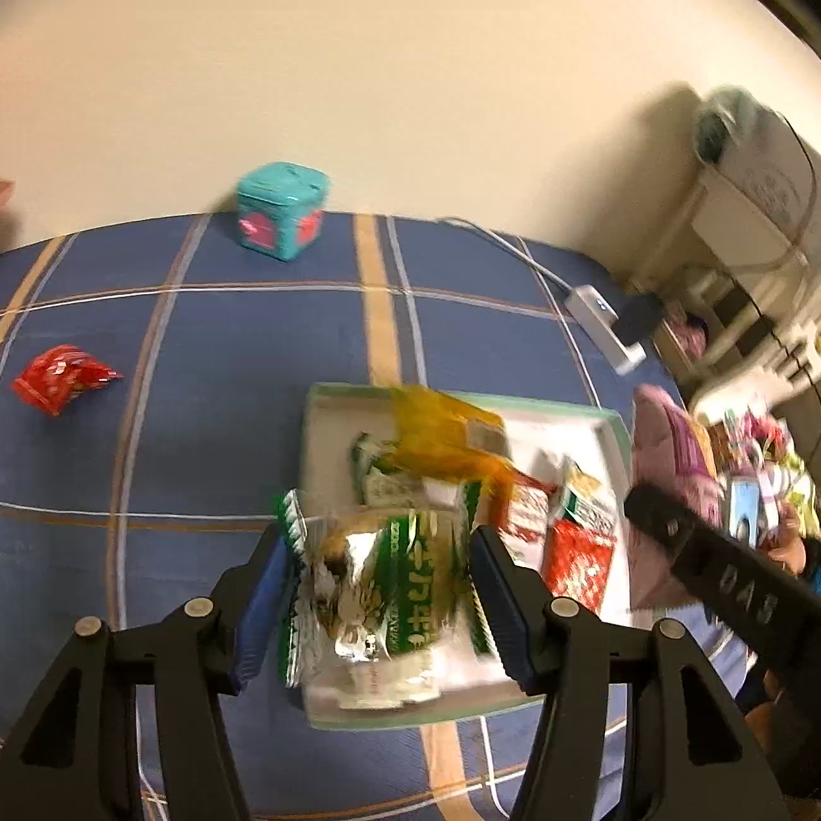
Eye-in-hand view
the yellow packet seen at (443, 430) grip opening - 2 inches
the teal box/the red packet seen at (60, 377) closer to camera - the red packet
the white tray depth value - 11 inches
